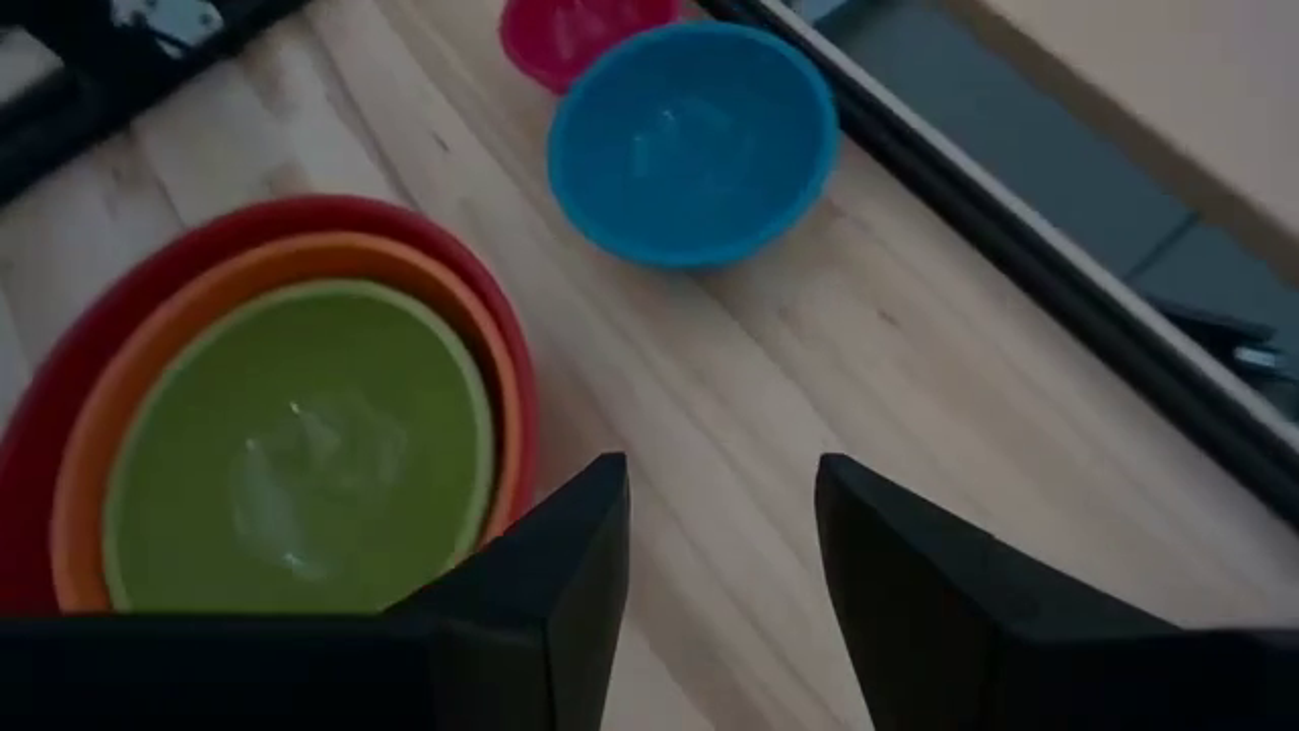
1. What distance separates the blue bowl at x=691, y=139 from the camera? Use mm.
403 mm
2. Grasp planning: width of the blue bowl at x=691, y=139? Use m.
0.153 m
